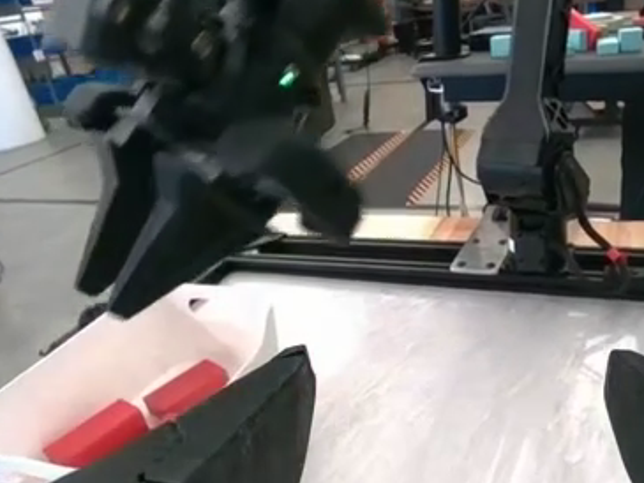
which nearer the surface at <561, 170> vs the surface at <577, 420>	surface at <577, 420>
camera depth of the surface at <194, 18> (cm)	25
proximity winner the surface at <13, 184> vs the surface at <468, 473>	surface at <468, 473>
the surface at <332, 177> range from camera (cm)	23
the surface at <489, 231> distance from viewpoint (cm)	62
